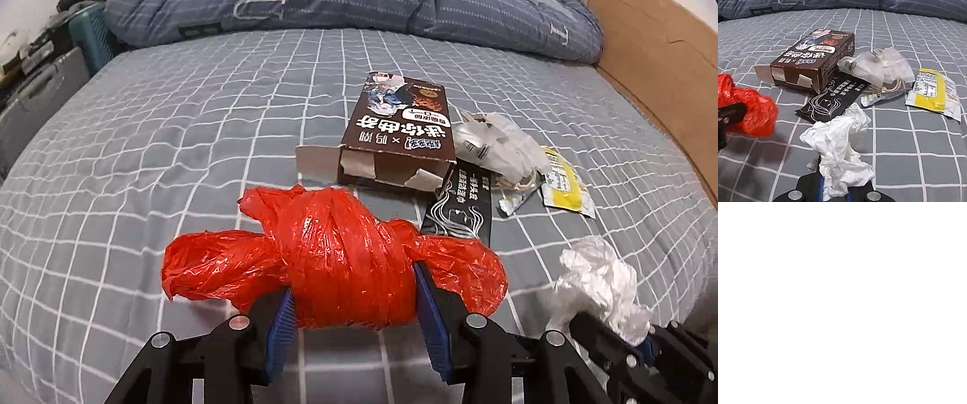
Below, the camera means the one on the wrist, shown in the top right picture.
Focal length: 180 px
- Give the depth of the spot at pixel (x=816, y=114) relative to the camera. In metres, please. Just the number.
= 0.230
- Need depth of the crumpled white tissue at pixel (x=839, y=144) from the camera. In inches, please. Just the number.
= 4.0
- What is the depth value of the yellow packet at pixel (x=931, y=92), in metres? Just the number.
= 0.241
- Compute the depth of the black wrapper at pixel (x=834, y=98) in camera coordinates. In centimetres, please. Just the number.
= 24.7
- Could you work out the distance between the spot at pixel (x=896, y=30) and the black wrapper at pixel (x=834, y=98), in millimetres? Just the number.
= 382
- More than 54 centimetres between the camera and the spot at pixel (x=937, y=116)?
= no
